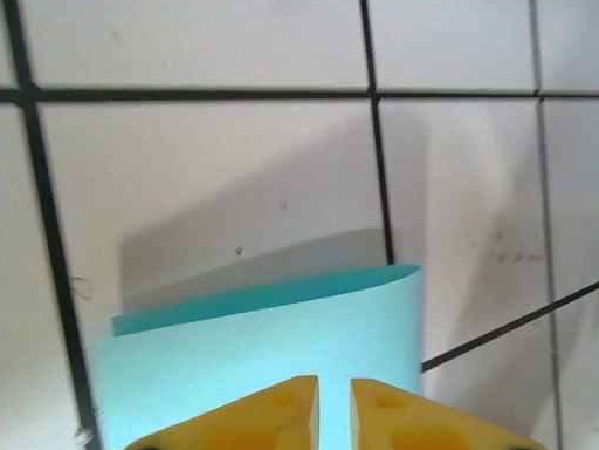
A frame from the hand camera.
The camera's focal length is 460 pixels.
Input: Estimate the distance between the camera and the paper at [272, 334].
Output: It's roughly 13.6 cm from the lens.
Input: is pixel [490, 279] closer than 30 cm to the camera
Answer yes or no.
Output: Yes.
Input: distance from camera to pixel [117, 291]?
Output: I'd estimate 11.5 cm.
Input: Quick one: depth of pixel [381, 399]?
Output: Around 7.9 cm.
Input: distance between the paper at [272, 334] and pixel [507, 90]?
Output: About 14.4 cm apart.
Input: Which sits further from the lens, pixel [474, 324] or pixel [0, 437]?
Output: It would be pixel [474, 324].
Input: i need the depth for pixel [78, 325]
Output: The camera is 11.1 cm from pixel [78, 325].
